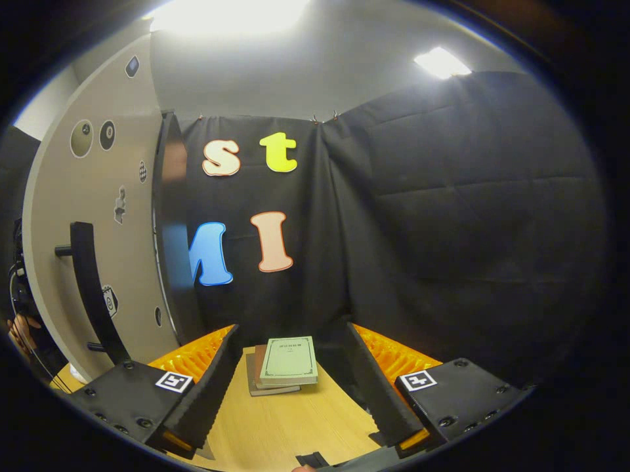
From where the picture was taken, the point at (287, 198) is about 950 mm away.
The point at (172, 215) is at a depth of 443 mm.
Between the point at (449, 312) and the point at (373, 274), the lens is nearest to the point at (449, 312).
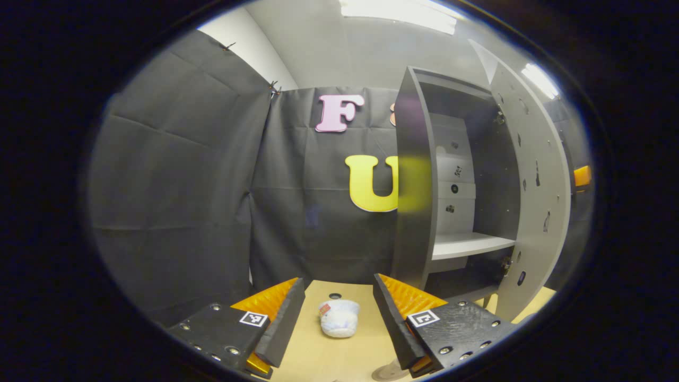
From where the picture was taken, the point at (217, 108) is about 606 mm away.
The point at (203, 159) is at a depth of 588 mm.
Between the point at (306, 301) and the point at (343, 285), the lens is nearest to the point at (306, 301).
